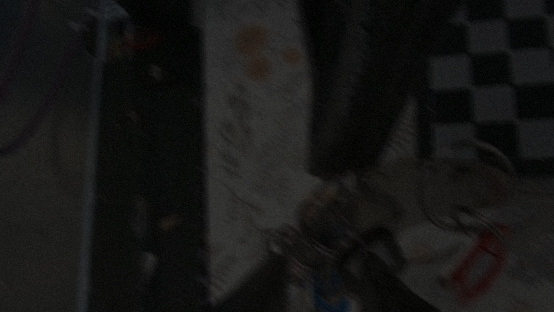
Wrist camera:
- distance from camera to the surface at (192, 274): 45.8 cm.
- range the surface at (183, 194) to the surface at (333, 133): 39.5 cm.
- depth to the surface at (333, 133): 11.7 cm.
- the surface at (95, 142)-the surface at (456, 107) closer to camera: The surface at (456, 107).
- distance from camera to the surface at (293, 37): 53.8 cm.
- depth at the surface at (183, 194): 49.5 cm.
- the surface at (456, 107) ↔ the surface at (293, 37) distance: 19.7 cm.
